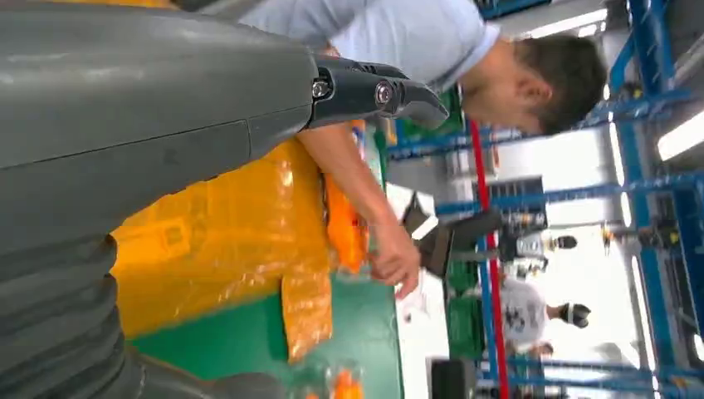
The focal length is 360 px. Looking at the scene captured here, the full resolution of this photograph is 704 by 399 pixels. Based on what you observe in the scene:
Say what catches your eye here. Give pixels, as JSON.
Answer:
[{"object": "sheet", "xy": [216, 241]}]

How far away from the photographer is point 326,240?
597mm
